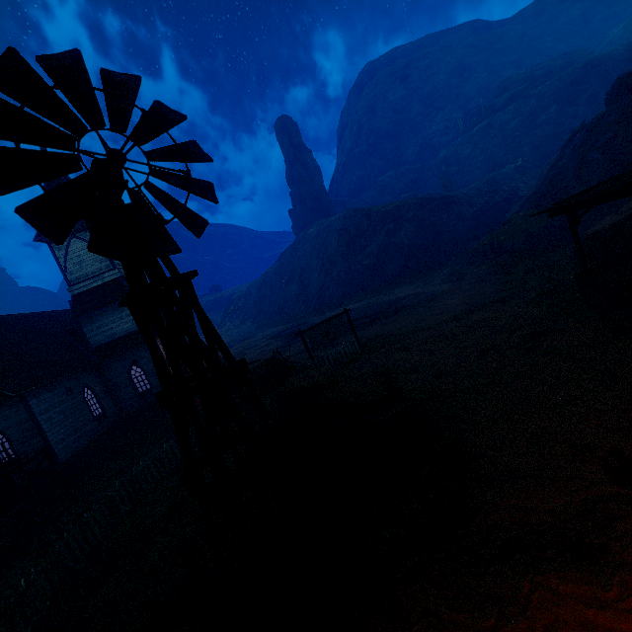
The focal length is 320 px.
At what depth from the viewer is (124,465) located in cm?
1438

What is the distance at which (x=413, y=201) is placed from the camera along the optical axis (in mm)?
44656

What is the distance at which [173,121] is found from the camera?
4805 mm

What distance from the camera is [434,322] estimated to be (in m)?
16.5

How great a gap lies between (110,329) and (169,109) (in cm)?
1986

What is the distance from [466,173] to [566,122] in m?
16.6

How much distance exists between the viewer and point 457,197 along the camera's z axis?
151 feet

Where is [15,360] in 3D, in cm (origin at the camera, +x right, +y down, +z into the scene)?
(-1575, 235, 1655)

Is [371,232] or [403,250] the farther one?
[371,232]

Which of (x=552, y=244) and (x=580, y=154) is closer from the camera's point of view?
(x=552, y=244)

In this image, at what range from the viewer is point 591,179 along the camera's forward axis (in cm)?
2214

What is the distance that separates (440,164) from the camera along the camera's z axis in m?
70.6

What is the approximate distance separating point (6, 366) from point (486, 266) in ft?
101

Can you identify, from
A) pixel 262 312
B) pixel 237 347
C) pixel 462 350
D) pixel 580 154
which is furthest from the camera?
pixel 262 312

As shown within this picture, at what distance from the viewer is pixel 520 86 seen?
59594 mm

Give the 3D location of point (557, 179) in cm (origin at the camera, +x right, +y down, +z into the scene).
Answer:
(1985, -1125, 2598)

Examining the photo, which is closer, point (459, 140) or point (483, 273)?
point (483, 273)

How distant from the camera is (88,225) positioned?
594 centimetres

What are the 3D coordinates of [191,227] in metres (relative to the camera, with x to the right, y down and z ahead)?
(-1.84, -1.30, 4.66)

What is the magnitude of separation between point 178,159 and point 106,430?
19978 millimetres

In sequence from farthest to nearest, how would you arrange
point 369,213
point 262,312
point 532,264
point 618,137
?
point 262,312 > point 369,213 > point 618,137 > point 532,264

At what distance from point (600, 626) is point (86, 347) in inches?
999

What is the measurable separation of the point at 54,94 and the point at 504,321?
14316 millimetres
